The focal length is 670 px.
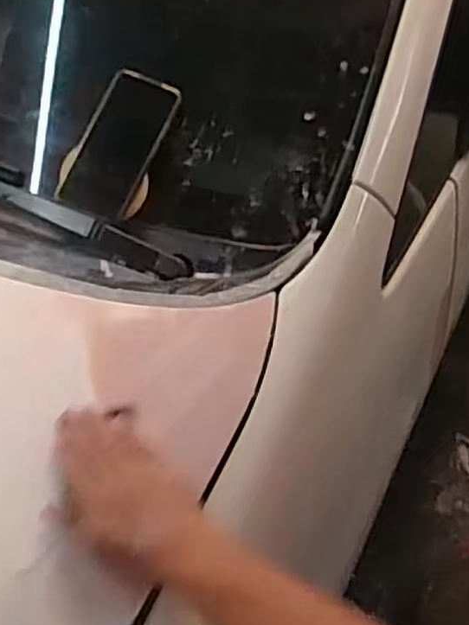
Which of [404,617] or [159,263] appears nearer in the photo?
[159,263]

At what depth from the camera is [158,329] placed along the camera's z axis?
2.210ft

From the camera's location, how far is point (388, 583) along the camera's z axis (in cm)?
170.0

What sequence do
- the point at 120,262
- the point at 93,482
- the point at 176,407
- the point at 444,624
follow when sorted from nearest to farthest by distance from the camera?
the point at 93,482, the point at 176,407, the point at 120,262, the point at 444,624

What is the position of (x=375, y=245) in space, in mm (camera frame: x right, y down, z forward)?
(160, -75, 769)

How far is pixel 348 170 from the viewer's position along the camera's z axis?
2.514 feet

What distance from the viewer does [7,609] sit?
1.752ft

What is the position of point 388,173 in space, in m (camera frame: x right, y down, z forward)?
(0.177, -0.156, 0.782)

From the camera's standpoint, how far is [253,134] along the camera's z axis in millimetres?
795

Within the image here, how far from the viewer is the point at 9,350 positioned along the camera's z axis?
2.188 feet

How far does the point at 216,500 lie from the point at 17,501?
0.575 ft

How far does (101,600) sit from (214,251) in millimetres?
389

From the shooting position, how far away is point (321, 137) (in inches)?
30.64

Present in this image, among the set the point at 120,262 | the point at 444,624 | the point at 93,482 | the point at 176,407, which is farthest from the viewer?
the point at 444,624

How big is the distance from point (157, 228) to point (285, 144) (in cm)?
17.4

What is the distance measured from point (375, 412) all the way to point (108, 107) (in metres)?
0.47

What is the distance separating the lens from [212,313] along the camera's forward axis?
2.253 ft

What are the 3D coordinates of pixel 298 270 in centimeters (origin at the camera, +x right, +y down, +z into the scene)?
(6.8, -4.3, 71.4)

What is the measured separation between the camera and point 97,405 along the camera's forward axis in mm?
623

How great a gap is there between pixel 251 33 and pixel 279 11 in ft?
0.14

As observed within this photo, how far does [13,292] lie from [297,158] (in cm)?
34.2

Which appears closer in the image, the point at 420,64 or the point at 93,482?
the point at 93,482
